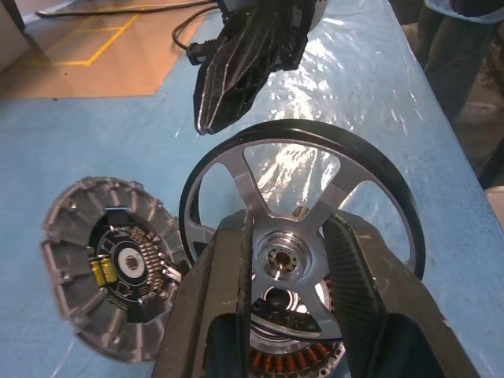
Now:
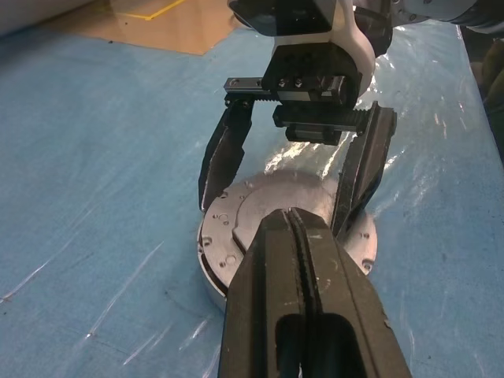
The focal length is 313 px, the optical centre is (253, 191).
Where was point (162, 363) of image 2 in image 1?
out of view
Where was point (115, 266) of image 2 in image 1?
hidden
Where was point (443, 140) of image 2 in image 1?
[405, 137]
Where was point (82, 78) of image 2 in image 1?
[36, 148]
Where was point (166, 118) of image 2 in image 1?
[135, 175]
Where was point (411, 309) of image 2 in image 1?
hidden
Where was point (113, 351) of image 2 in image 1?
out of view
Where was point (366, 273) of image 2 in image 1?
hidden
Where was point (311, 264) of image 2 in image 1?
on the gripper
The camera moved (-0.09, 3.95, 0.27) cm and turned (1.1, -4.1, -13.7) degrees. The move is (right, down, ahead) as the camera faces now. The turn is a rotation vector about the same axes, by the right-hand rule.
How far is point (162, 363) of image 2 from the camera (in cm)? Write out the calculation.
In image 1: out of view, so can't triangulate
Depth by eye ≈ 15.9 cm
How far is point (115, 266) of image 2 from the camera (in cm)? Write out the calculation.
In image 1: hidden, so can't triangulate
Depth by eye ≈ 19.8 cm
